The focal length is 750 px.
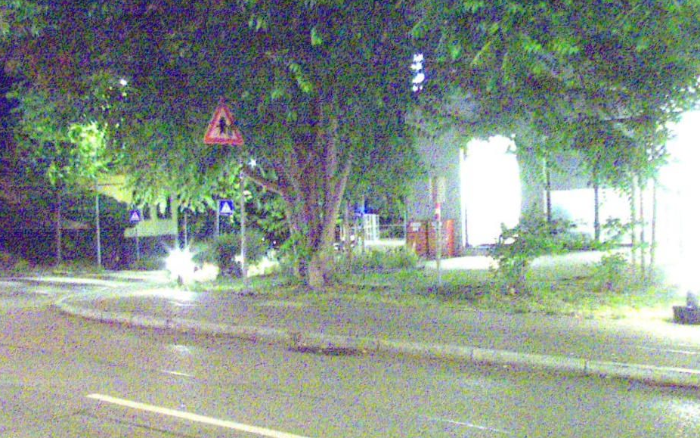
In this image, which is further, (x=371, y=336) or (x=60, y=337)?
(x=60, y=337)

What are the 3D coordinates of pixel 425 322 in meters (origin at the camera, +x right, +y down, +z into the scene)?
(0.91, 1.25, 9.57)

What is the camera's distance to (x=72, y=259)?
121 ft

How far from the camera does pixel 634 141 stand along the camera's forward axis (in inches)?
425

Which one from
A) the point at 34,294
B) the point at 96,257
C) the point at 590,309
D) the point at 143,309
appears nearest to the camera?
the point at 590,309

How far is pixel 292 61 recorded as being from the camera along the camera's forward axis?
373 inches

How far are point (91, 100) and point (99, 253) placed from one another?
2383 cm

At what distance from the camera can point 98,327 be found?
34.1ft

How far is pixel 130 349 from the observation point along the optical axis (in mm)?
8642

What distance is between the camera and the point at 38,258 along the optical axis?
120 feet

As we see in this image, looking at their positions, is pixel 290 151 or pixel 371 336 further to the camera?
pixel 290 151

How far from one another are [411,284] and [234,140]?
440cm

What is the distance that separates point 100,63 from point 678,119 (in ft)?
29.5

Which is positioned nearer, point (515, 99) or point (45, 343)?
point (45, 343)

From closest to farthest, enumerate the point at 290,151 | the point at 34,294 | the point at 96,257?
the point at 290,151
the point at 34,294
the point at 96,257

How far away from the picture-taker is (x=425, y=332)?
888 cm

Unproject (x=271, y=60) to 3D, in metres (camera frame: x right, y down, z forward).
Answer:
(-1.02, -1.97, 9.57)

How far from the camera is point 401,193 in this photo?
53.3 feet

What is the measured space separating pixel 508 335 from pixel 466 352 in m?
0.86

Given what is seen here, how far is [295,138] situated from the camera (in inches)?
524

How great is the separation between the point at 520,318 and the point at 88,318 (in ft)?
21.3

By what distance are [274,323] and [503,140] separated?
232 inches

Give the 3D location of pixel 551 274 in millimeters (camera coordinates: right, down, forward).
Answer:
(3924, 1075, 15572)
